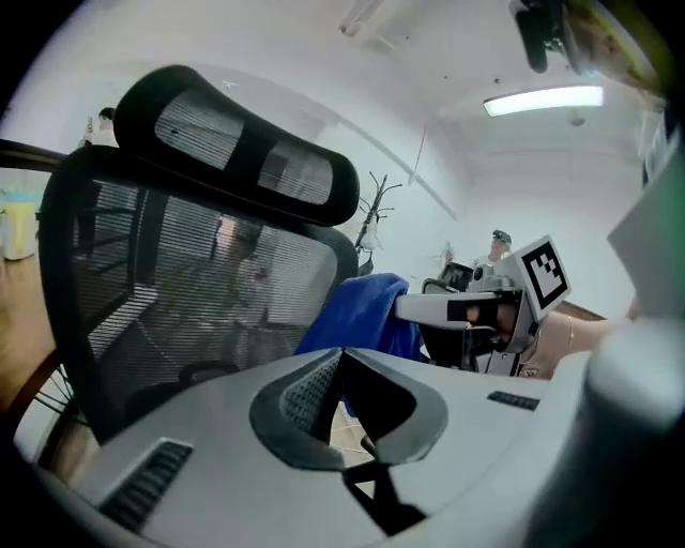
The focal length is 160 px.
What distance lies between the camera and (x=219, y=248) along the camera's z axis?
19.4 centimetres

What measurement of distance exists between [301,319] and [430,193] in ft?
7.656

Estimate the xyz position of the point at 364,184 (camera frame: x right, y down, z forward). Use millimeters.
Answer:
(232, -861, 1486)

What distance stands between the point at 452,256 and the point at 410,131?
6.364ft

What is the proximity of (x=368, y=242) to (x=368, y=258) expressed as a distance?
7.06 inches

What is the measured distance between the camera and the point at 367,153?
55.69 inches

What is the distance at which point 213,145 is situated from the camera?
0.147m

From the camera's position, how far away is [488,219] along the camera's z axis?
1999 millimetres

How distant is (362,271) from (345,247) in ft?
3.319

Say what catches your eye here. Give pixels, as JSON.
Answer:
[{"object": "cloth", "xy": [359, 316]}]

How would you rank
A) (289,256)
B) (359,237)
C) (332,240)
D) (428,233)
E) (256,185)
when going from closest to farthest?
(256,185), (289,256), (332,240), (359,237), (428,233)

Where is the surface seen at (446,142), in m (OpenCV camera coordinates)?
(1.560, -1.897, 1.757)

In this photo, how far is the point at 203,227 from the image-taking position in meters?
0.173

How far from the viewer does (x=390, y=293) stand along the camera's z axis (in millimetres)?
156

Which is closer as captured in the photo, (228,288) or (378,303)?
(378,303)

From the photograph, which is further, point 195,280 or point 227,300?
point 227,300

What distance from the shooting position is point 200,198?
16.2 centimetres

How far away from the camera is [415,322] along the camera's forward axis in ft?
0.484
